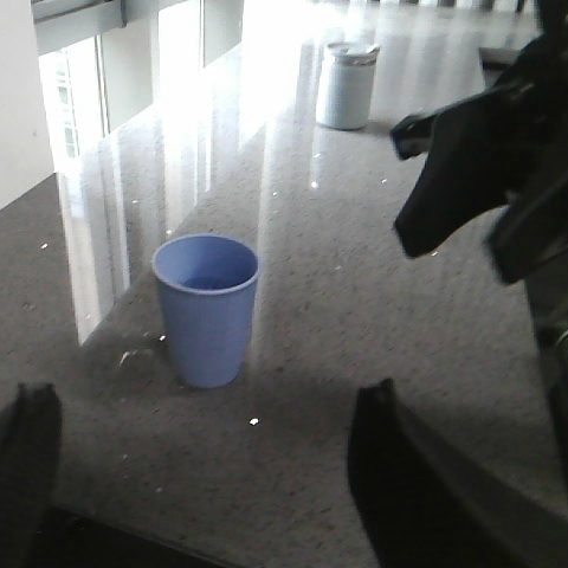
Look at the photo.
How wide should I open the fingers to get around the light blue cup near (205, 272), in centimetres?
7.1 centimetres
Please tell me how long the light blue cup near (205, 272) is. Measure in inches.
4.9 inches
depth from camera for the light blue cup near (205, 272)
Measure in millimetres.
479 millimetres
